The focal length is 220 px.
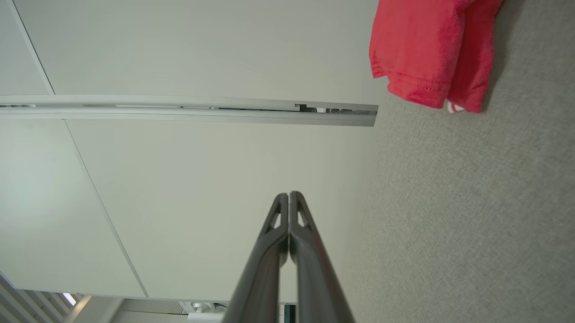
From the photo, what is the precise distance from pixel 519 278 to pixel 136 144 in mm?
736

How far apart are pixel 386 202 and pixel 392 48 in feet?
0.677

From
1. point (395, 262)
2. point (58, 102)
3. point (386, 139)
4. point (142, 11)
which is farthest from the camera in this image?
point (58, 102)

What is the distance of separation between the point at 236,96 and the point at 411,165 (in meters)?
0.427

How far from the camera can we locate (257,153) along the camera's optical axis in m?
0.608

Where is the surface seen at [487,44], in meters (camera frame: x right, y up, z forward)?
(0.132, 0.077, 0.138)

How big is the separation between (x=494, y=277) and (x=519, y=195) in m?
0.059

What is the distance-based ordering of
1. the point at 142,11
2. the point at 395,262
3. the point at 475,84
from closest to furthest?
the point at 475,84, the point at 395,262, the point at 142,11

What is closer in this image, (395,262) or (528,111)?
(528,111)

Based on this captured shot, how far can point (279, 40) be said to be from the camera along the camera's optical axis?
1.544ft

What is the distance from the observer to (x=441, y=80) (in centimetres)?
14.8

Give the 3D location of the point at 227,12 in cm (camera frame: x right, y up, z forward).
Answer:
(-12.5, 31.3, 46.0)

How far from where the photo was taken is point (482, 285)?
0.150 meters

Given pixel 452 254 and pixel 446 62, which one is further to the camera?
pixel 452 254

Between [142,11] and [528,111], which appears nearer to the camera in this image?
[528,111]

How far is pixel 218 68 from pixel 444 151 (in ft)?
1.566

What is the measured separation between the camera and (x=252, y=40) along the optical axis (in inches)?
18.61

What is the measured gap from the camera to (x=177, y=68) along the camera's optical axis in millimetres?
507

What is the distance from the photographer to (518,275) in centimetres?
12.6

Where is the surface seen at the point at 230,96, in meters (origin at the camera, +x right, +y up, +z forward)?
(-0.137, 0.158, 0.543)

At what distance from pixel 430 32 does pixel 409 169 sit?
5.90 inches

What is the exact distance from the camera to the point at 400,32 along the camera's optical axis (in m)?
0.194

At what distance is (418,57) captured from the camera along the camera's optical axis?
6.46 inches
